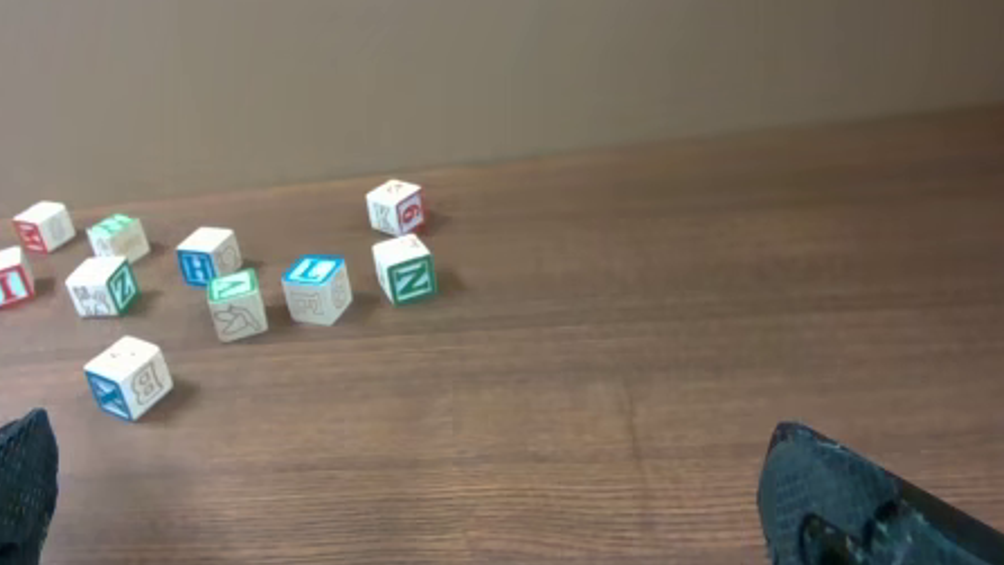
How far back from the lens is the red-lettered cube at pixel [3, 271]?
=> Depth: 51.7cm.
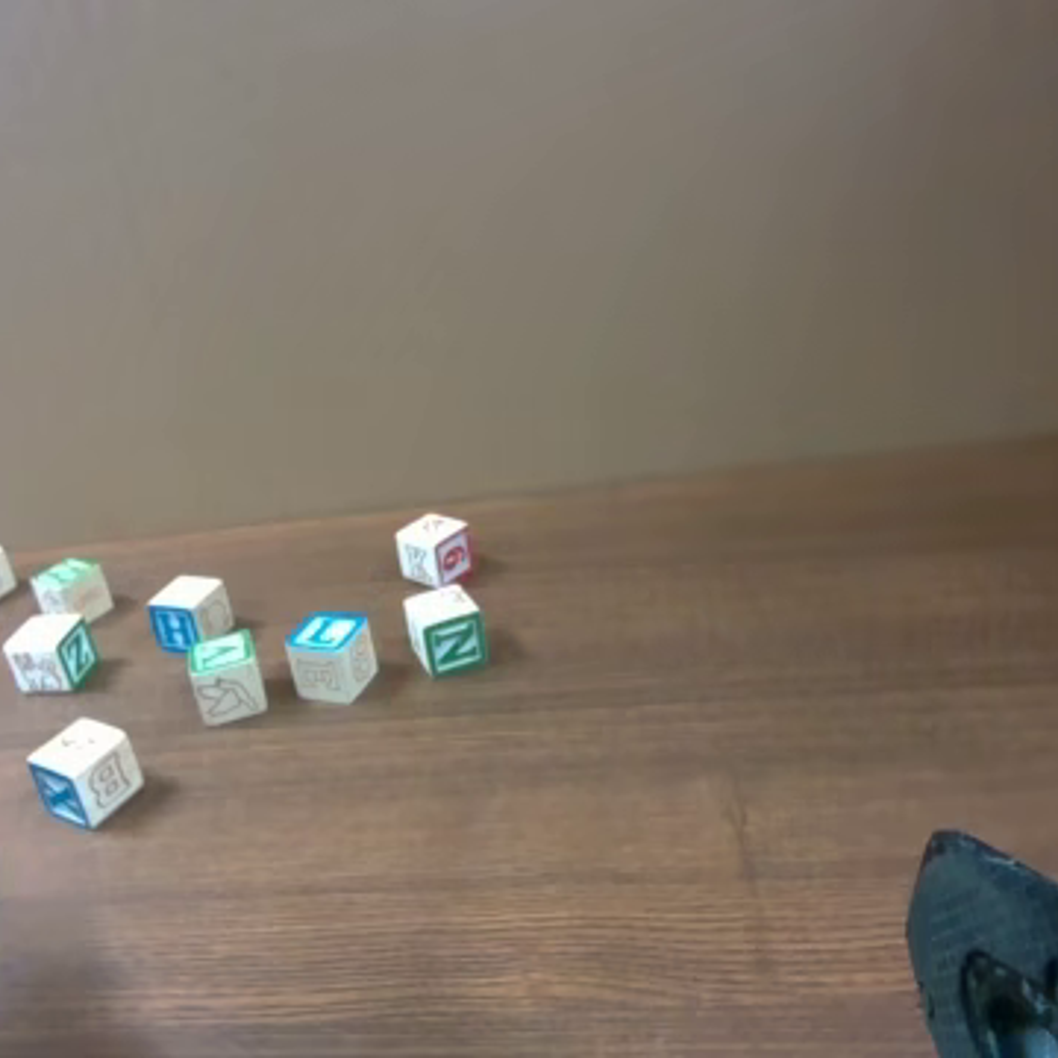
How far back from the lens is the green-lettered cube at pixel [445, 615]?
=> Depth: 45.1cm.
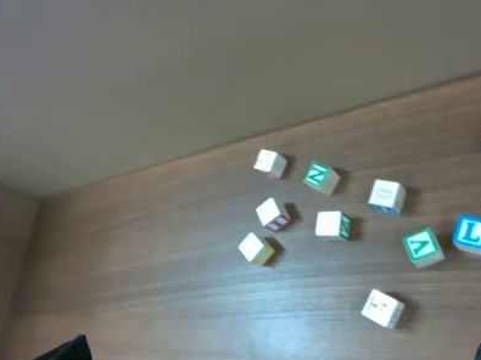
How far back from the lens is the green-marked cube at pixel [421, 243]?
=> Depth: 41.3cm.
